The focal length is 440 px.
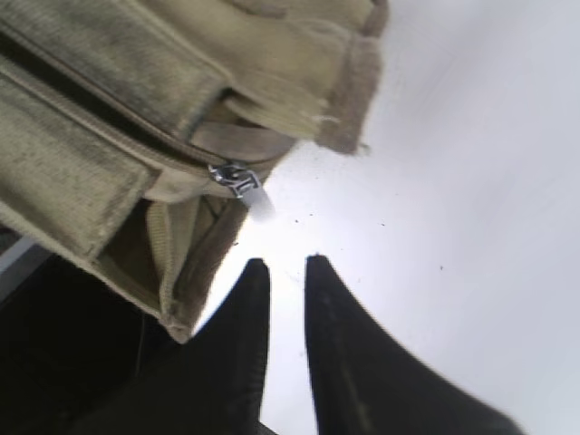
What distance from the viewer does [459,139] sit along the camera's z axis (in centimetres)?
29.6

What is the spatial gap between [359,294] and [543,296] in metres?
0.124

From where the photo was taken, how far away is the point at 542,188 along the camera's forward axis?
294mm

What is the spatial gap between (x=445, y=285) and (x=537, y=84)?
14.4cm

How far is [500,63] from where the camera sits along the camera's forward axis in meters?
0.283

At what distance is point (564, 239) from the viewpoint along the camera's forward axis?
29.9cm

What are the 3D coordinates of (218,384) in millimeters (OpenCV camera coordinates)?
(-11, 27, 66)

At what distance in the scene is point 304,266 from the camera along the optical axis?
1.076 feet

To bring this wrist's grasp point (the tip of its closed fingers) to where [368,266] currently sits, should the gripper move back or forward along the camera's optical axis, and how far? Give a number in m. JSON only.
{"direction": "forward", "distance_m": 0.200}

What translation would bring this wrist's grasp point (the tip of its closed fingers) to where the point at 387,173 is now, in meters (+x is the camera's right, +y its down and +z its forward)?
(0.067, -0.044, 0.185)

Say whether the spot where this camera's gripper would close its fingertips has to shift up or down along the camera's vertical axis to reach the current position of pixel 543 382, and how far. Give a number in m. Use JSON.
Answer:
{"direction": "down", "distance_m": 0.104}

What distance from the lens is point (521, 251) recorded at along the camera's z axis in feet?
0.997

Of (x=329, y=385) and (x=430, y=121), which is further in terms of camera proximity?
(x=430, y=121)

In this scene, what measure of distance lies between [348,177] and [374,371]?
246 mm

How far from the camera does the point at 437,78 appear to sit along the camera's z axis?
29.0cm

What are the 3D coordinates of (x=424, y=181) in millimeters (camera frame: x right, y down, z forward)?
(90, -13, 304)

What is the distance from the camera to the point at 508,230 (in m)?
0.302

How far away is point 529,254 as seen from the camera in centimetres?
30.4

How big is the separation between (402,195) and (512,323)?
0.390 feet

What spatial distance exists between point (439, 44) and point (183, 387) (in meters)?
0.277

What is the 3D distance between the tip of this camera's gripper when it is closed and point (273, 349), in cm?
24.1

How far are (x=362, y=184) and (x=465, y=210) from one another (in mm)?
71

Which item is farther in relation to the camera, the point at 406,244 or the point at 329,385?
the point at 406,244

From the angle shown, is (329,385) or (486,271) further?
(486,271)

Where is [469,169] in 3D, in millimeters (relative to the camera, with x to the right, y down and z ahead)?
(119, -21, 298)
